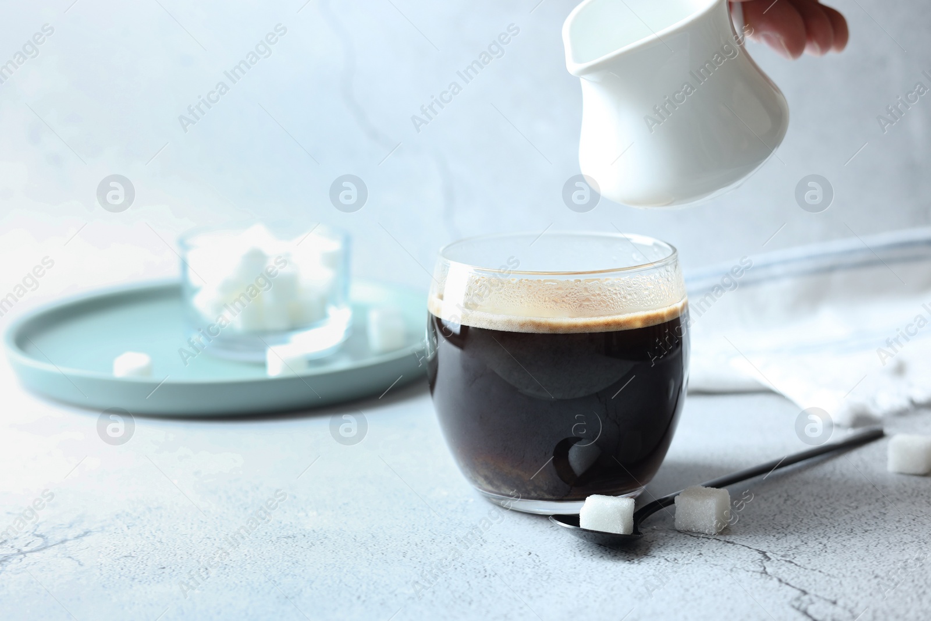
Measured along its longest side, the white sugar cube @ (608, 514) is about 17 mm.
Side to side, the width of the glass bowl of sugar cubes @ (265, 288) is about 75 mm.
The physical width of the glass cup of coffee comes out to 85 mm.
